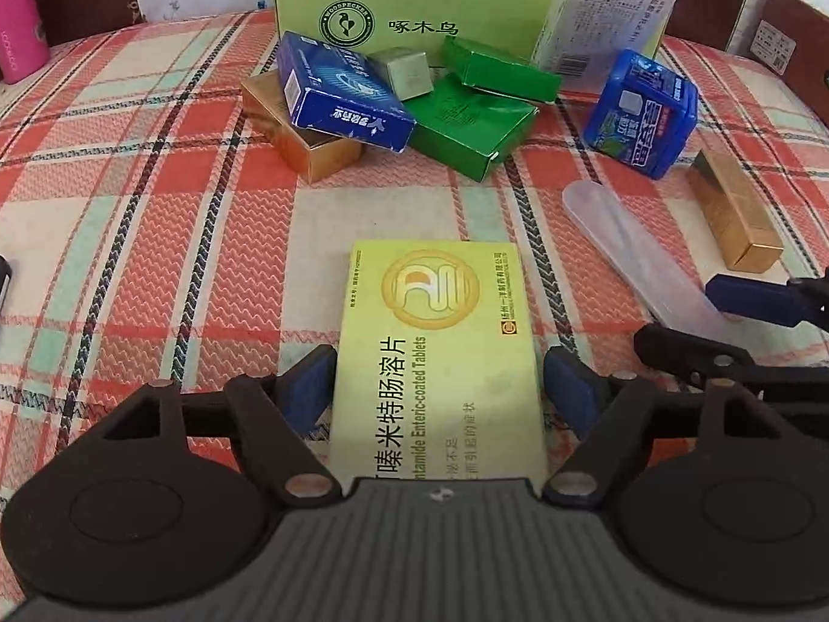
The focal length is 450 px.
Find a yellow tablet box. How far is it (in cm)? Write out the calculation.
Location: (441, 356)
Endpoints: (337, 359), (537, 362)
Size in pixels = √((537 - 337)² + (362 - 359)²) = 200 px
Real size ≈ 6.3 cm
Depth = focal length · real size / size in pixels = 450 · 6.3 / 200 = 14.2 cm
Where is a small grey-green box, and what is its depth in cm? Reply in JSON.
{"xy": [405, 74], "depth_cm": 22.6}
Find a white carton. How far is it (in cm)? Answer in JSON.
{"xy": [610, 11], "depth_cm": 22.5}
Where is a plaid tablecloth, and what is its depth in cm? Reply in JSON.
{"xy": [114, 211], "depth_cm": 19.1}
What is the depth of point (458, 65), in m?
0.245
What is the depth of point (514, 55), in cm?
29.3
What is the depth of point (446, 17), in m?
0.267
